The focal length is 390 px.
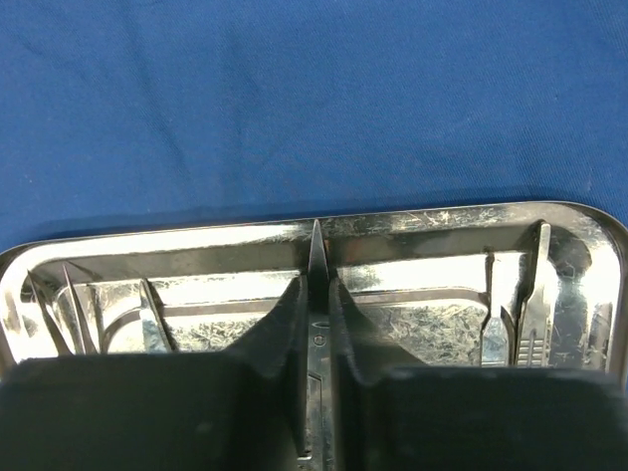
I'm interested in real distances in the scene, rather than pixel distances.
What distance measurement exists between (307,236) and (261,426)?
0.313ft

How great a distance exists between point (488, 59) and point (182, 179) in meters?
0.110

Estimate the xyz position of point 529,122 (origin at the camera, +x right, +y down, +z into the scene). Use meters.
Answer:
(0.072, -0.037, 0.128)

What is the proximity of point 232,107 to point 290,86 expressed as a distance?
0.81 inches

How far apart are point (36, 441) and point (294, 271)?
0.392ft

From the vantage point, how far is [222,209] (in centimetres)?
14.3

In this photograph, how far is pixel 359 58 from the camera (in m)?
0.125

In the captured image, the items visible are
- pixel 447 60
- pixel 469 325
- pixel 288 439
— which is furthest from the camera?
pixel 469 325

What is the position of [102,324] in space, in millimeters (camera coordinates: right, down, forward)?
(-87, 36, 160)

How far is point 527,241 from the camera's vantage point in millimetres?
139

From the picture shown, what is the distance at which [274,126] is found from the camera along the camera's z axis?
0.437ft

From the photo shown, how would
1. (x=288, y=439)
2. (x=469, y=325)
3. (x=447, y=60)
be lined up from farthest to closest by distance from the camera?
1. (x=469, y=325)
2. (x=447, y=60)
3. (x=288, y=439)

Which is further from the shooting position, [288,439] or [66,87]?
[66,87]

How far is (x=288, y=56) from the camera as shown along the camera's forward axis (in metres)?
0.127

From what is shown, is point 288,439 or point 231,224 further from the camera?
point 231,224

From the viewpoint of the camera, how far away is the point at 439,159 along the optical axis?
0.436 feet

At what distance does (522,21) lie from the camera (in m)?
0.119

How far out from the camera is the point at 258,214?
0.468ft

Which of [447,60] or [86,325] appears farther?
[86,325]

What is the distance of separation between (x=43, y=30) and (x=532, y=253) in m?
0.184

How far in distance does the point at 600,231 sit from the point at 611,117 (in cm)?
3.8

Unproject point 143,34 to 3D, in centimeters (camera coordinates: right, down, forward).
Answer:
(-5.5, -6.5, 12.8)

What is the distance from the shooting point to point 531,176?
13.2 centimetres
